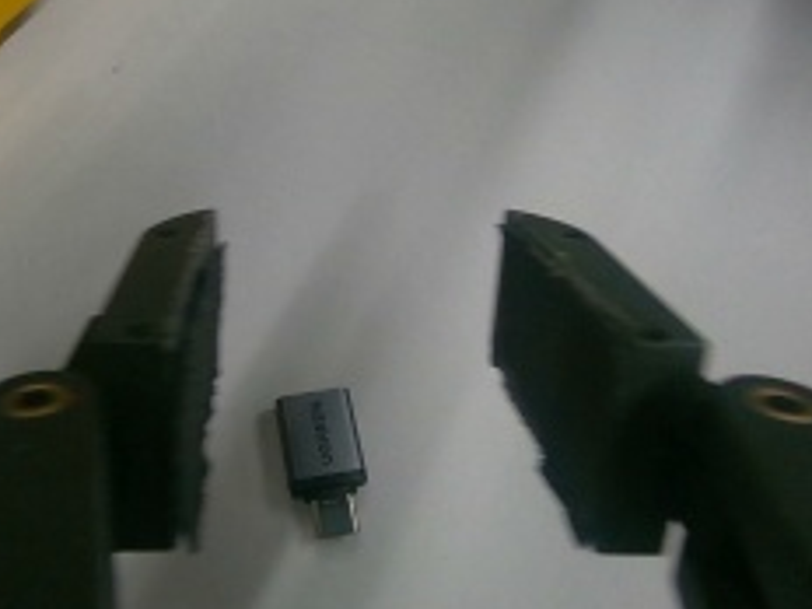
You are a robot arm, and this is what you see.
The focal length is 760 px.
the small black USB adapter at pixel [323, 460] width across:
1.4 centimetres
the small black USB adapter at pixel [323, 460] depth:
14.4 centimetres
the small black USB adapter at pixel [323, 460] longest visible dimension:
2.7 centimetres
